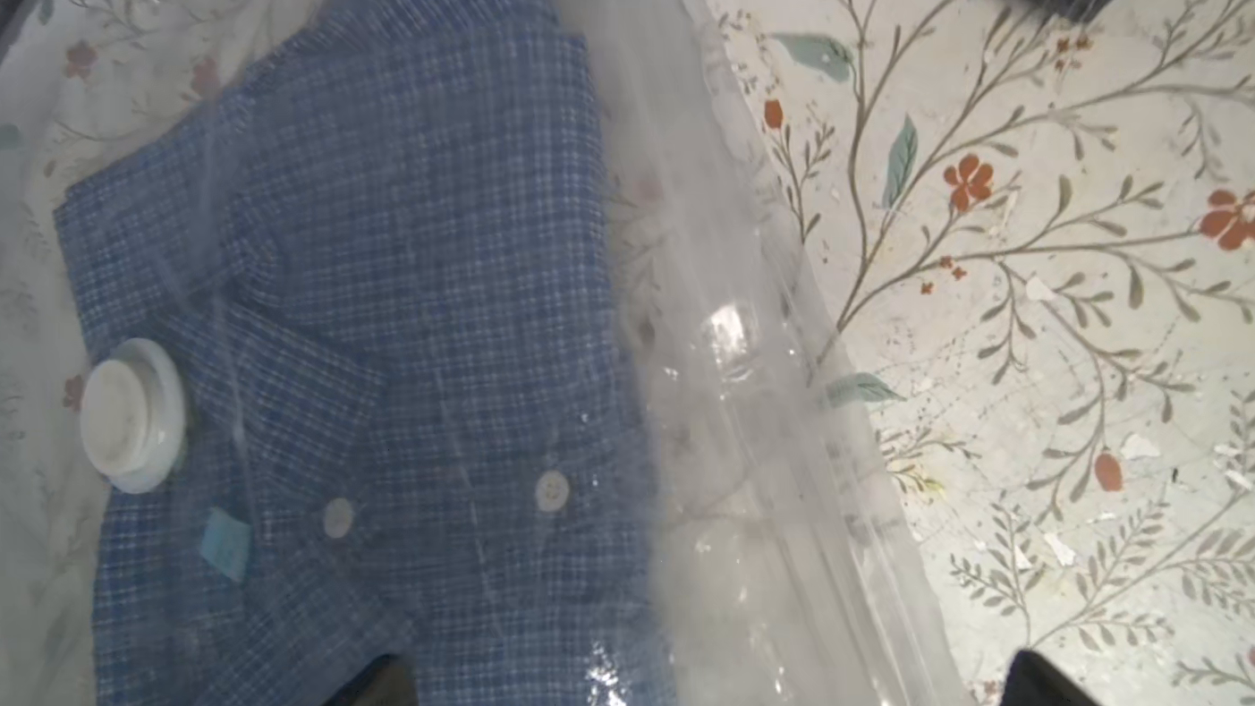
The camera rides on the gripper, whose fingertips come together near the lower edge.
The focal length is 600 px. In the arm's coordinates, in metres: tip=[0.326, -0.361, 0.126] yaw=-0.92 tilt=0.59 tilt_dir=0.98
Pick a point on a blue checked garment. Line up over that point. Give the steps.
Blue checked garment: at (349, 242)
Where the gripper would land: (774, 532)
Error right in the image: about -0.154 m
Error up in the image: about 0.097 m
Image right, in the arm's axes = (cos(yaw), sin(yaw)) = (cos(-0.92), sin(-0.92)) = (0.606, -0.796)
Image up, in the arm's axes = (-sin(yaw), cos(yaw)) = (0.796, 0.606)
Move = error right * image right + error up * image up = -0.154 * (0.606, -0.796) + 0.097 * (0.796, 0.606) = (-0.016, 0.181) m
Target = tip + move = (0.326, -0.361) + (-0.016, 0.181) = (0.310, -0.180) m
Length of the move = sqrt((-0.016)^2 + 0.181^2) = 0.182 m
Lined up before moving (within 0.02 m)? 0.182 >= 0.02, so no
